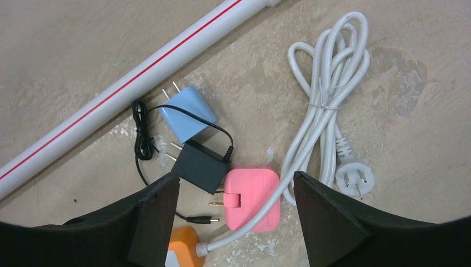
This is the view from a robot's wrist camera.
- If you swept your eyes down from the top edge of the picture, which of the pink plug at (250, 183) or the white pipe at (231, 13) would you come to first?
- The white pipe.
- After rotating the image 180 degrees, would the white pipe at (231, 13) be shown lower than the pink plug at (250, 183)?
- Yes.
